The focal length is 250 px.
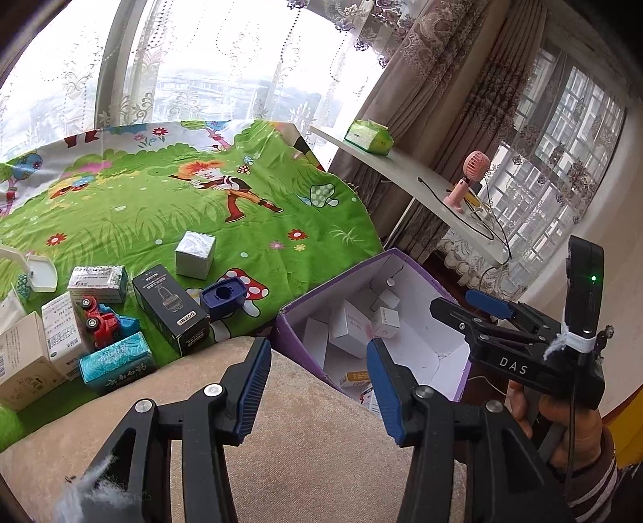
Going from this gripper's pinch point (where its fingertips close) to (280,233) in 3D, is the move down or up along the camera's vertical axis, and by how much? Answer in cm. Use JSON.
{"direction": "up", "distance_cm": 10.6}

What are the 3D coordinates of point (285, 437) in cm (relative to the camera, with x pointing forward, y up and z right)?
(12.6, -9.6, -1.9)

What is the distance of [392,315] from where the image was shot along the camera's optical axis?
1.453 feet

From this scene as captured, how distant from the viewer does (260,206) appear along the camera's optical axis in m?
0.423

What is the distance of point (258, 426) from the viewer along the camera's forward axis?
0.129m

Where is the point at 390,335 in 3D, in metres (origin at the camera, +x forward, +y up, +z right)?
(0.443, -0.107, 0.137)

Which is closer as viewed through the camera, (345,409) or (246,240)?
(345,409)

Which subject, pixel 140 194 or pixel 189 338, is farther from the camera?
pixel 140 194

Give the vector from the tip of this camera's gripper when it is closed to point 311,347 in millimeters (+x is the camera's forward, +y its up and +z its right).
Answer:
(206, -62, -8)

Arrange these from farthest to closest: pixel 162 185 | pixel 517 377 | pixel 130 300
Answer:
1. pixel 162 185
2. pixel 130 300
3. pixel 517 377

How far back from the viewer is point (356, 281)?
1.421ft

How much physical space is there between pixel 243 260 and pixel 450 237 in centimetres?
169.0

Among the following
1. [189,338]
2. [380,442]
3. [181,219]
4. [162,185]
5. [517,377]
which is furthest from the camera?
[162,185]

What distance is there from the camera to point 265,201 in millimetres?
440

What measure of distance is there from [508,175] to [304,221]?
5.574ft

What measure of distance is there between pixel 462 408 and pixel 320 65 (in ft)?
3.070

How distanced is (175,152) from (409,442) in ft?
2.180

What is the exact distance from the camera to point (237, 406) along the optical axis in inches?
2.72

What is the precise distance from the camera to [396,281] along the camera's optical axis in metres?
0.498

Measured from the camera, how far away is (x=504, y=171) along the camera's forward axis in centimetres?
124.6

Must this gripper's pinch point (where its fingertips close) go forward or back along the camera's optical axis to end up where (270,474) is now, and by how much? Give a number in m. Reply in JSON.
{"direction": "back", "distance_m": 0.030}

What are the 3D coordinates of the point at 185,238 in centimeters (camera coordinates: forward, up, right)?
(25.9, 4.6, -15.5)

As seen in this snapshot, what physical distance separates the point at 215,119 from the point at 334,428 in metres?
0.813

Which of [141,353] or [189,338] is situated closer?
[141,353]

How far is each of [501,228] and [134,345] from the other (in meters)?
1.196

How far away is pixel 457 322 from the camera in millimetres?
169

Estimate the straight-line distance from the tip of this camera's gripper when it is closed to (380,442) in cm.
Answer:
9.2
